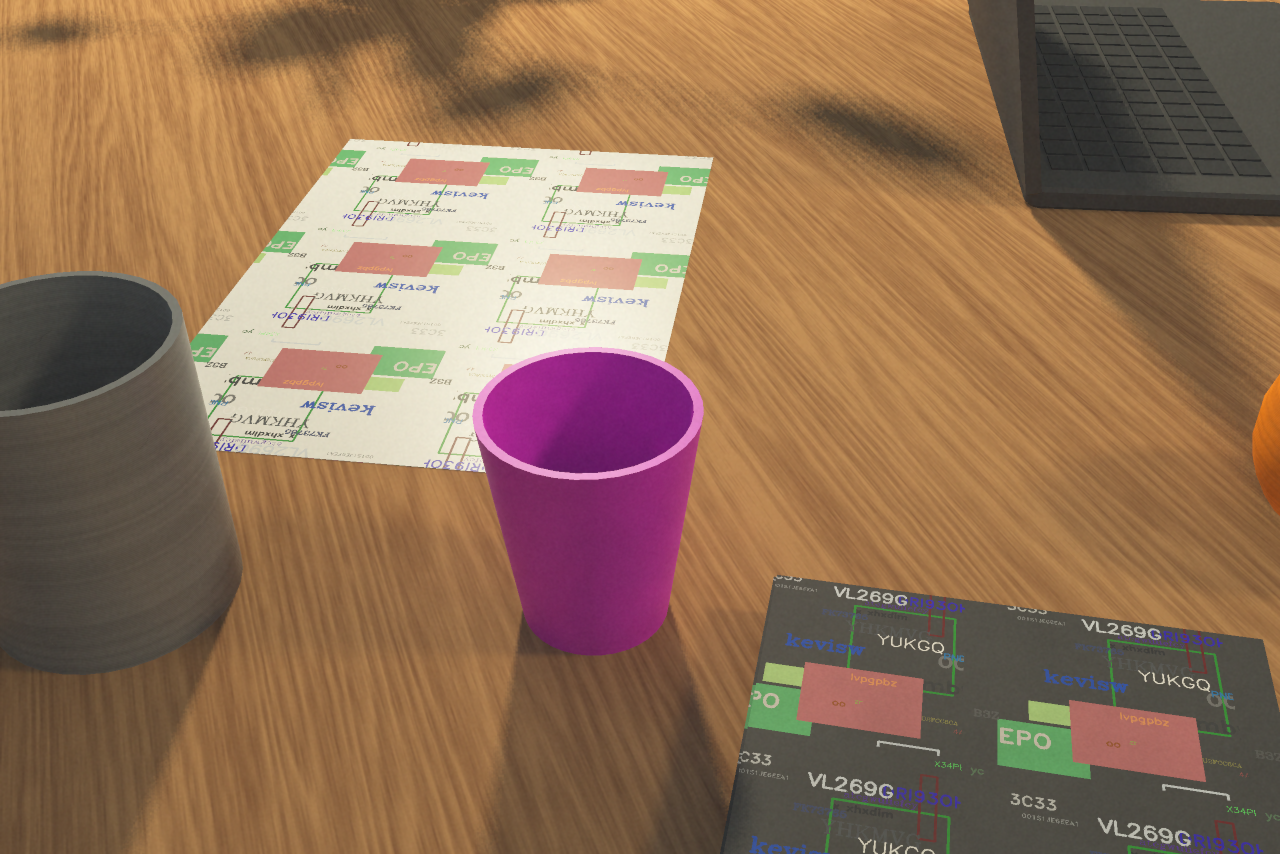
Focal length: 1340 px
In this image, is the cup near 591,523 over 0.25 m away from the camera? yes
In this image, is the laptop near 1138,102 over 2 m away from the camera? no
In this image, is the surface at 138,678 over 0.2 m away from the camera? yes
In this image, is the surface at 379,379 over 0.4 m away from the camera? yes
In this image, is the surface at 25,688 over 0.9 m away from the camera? no
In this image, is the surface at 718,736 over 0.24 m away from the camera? yes
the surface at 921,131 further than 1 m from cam no
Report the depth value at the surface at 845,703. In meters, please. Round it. around 0.39 m
